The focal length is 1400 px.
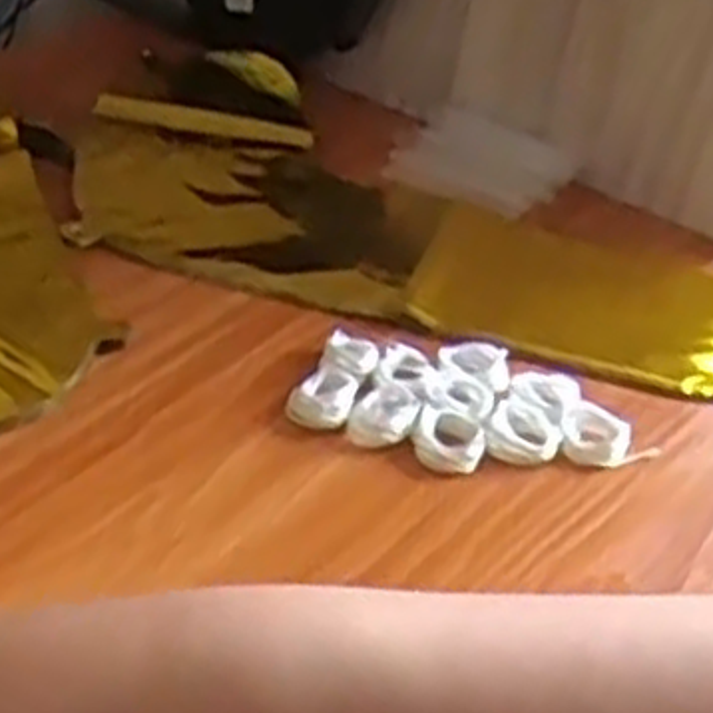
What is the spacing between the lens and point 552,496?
0.566 meters

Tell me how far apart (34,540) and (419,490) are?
0.153 meters

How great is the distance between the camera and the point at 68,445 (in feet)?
1.766

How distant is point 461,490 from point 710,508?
0.105m

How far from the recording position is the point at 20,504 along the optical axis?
0.504 metres

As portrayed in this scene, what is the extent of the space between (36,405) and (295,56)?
1.186 feet

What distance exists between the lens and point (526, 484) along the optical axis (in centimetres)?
56.9

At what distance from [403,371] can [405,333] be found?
3.8cm

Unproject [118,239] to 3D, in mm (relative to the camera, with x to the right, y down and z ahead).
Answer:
(-115, -56, 665)

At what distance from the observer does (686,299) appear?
28.88 inches

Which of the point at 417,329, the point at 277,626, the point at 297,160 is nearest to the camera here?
the point at 277,626

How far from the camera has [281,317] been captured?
24.96 inches

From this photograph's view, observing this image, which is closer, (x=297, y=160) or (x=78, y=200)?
(x=78, y=200)

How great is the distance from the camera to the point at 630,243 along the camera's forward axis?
2.416 feet

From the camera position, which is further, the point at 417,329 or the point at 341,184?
the point at 341,184

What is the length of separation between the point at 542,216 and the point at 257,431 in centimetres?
24.2

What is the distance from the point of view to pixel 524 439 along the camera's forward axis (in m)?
0.581

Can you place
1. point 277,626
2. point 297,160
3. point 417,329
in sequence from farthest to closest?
point 297,160 → point 417,329 → point 277,626

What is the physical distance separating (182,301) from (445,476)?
15.1 centimetres

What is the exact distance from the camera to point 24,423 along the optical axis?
0.543m

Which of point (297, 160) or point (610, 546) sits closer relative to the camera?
point (610, 546)

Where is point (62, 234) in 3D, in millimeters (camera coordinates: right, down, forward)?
(-142, -59, 664)

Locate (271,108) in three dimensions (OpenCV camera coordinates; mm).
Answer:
(-48, -142, 797)
